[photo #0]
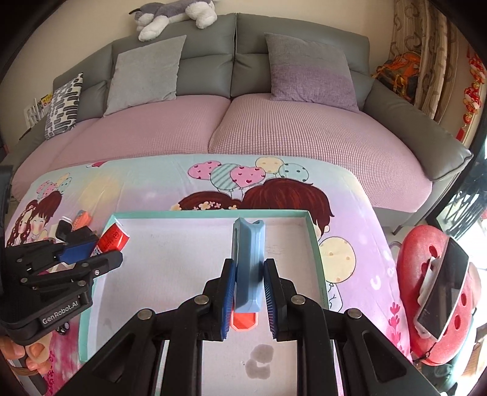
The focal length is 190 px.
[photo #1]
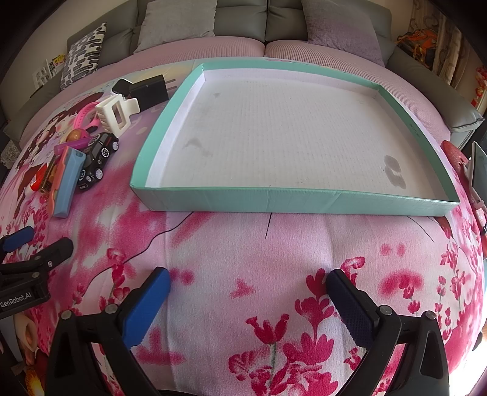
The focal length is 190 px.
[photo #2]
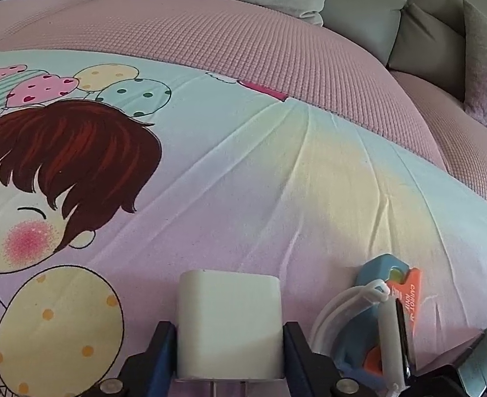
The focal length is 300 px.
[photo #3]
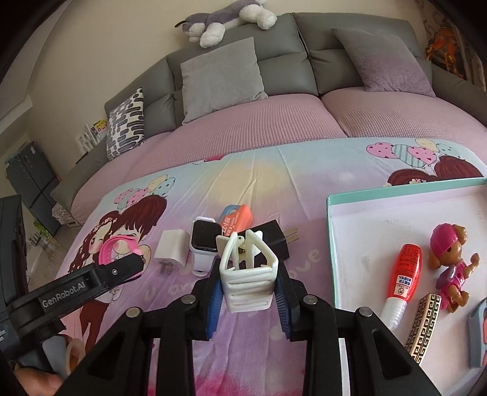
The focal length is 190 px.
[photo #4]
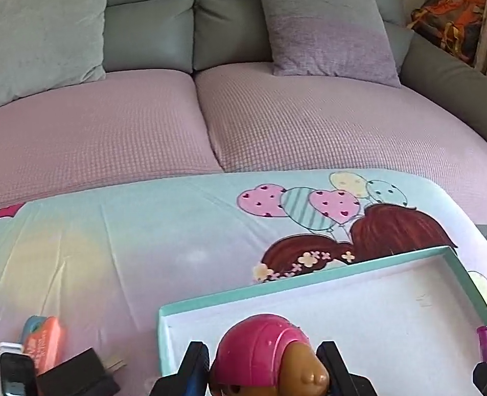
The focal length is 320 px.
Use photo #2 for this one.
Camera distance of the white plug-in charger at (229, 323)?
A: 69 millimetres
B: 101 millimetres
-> B
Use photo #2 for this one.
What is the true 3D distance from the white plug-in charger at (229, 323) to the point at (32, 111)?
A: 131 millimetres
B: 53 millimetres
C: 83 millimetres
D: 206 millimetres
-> D
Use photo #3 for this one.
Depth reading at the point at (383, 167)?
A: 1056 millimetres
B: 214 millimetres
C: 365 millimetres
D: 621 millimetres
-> B
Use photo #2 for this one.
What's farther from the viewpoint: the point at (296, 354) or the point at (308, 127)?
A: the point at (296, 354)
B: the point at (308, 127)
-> B
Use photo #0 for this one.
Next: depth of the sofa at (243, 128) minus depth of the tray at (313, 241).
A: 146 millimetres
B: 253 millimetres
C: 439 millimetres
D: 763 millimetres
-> B
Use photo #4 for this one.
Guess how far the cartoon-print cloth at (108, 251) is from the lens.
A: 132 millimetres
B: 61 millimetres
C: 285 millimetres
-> C
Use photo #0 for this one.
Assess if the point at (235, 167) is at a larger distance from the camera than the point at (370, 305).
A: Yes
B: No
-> A
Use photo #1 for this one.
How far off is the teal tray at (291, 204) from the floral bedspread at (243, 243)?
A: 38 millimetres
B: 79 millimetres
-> A
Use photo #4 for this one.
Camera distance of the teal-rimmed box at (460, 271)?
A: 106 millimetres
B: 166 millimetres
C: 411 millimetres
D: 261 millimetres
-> D
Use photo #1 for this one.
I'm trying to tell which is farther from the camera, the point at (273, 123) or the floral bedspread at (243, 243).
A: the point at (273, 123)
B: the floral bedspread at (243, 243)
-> A
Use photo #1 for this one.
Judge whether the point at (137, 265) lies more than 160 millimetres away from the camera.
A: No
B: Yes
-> A
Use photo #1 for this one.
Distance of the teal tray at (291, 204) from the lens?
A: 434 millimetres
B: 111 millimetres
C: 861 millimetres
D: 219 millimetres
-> B
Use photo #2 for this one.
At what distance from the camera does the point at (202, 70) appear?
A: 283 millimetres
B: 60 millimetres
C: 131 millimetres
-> A
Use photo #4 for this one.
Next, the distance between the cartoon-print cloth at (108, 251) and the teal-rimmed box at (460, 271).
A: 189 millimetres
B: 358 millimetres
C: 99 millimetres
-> B
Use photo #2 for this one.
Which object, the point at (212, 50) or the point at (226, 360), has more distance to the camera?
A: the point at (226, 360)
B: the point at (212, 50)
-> B
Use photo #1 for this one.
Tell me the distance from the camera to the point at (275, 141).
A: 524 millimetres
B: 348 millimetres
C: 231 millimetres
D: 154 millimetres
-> D
